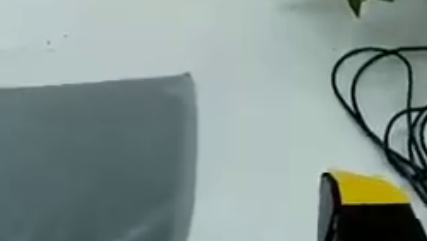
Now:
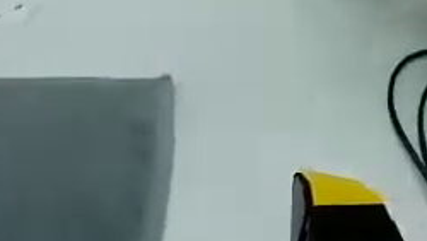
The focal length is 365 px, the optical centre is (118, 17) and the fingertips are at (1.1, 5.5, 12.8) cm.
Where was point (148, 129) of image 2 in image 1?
[176, 116]
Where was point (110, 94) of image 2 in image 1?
[143, 89]
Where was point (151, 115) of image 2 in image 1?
[178, 104]
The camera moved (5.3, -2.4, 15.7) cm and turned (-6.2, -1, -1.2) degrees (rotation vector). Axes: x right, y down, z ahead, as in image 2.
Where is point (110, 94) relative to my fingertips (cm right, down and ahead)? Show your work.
In image 1: (143, 89)
Lens distortion: small
Corrected for the turn = (143, 89) rotated by (6.2, 1, 1.2) degrees = (148, 49)
Shift in y = 49 - 94 = -45 px
Pixels from centre = 49 - 17 = 32 px
Depth = (focal length * move down - pixels from centre * move ahead) / shift = (365 * (-2.4) - 32 * 15.7) / (-45) = (-876 - 502.4) / (-45) = -1378.4 / (-45) = 30.6 cm
Right of the camera = (x - centre x) * depth / focal length = (110 - 118) * 30.6 / 365 = -0.7 cm
Down from the camera = (y - centre y) * depth / focal length = (94 - 17) * 30.6 / 365 = 6.5 cm
Offset = (right, down, depth) - fingertips = (-0.7, 6.5, 30.6) - (1.1, 5.5, 12.8) = (-1.8, 1.0, 17.8) cm
Between the fingers? no
